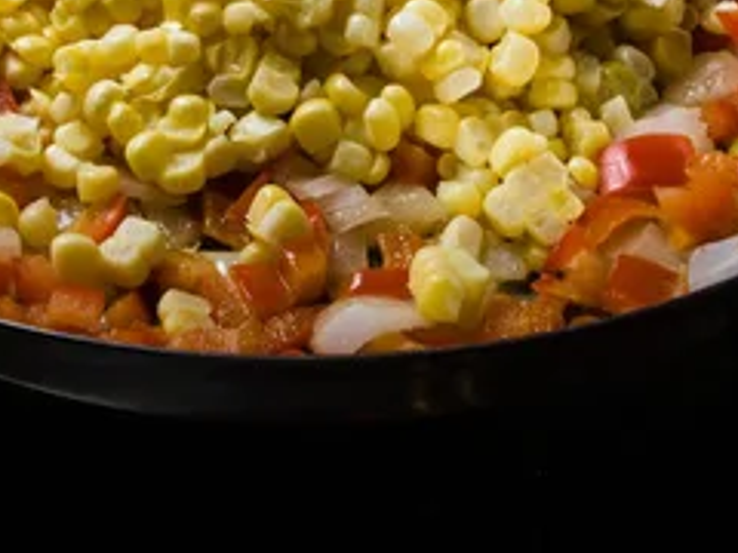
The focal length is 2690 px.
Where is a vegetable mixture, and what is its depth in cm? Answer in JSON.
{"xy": [296, 32], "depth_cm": 55.8}
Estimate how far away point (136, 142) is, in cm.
54.7
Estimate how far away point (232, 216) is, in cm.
55.3
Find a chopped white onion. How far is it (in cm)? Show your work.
Pixel: (364, 324)
Edges: (315, 333), (419, 311)
Size in pixels = sqrt((419 - 315)^2 + (333 - 311)^2) = 106 px
Physical size ≈ 2.1 cm
Distance = focal length * physical size / size in pixels = 2690 * 2.1 / 106 = 53.3 cm
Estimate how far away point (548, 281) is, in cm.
53.7
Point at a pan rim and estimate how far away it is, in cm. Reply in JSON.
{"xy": [674, 308], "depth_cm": 46.1}
